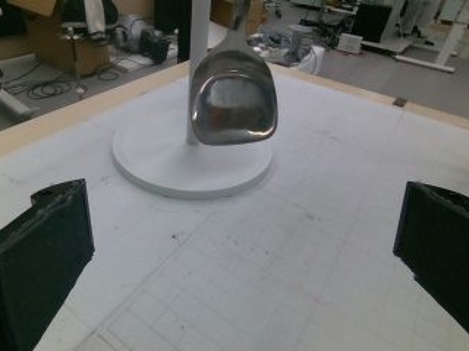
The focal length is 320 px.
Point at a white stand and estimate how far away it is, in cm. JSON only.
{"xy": [179, 168], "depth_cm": 37.4}
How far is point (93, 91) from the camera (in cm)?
197.9
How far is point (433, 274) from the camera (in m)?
0.071
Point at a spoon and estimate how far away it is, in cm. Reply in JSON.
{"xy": [233, 106], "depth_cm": 28.8}
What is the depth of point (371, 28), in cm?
334.0
